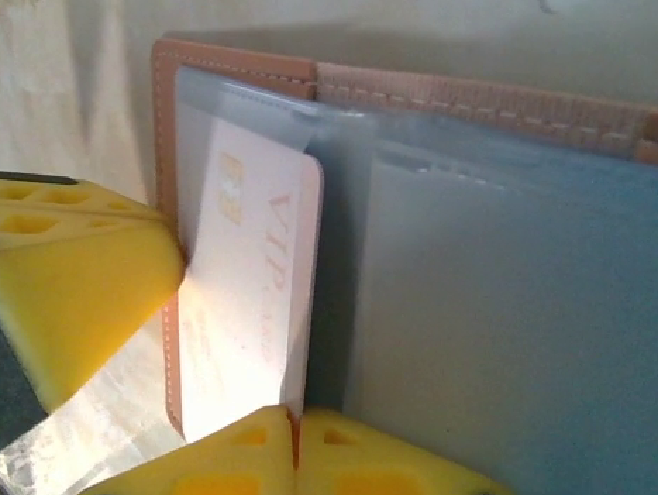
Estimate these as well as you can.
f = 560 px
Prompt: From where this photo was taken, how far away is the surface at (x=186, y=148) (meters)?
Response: approx. 0.112 meters

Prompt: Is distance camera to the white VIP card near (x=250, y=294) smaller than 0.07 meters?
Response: nope

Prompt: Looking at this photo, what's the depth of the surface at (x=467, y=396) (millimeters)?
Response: approx. 76 millimeters

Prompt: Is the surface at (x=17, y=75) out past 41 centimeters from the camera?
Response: nope

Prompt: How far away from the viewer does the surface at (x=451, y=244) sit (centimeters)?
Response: approx. 7.2 centimeters

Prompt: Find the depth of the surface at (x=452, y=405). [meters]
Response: approx. 0.078 meters

